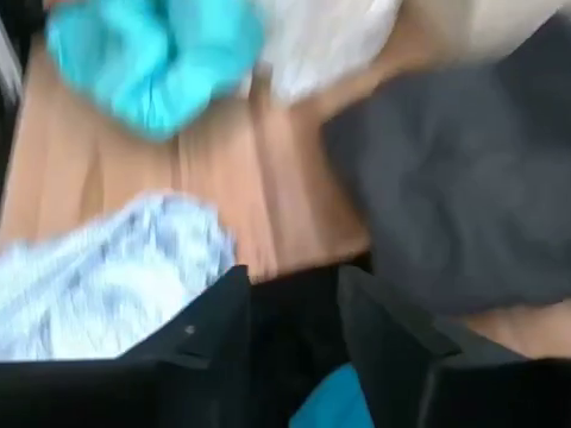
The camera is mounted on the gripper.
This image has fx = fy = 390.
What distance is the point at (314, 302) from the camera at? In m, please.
The camera is 0.342m from the point at (314, 302).
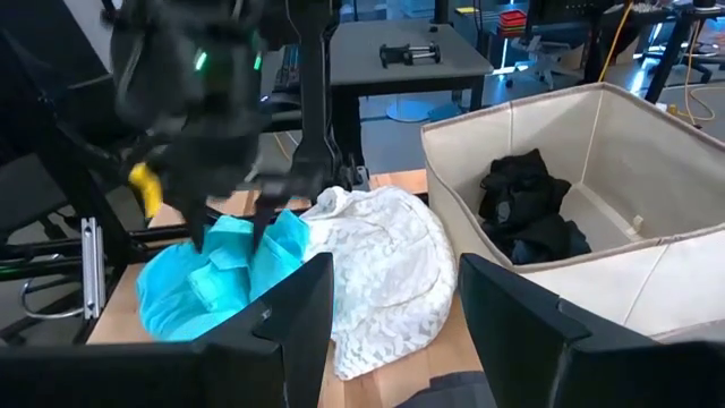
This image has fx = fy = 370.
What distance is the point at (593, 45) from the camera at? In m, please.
The camera is 2.230m from the point at (593, 45).
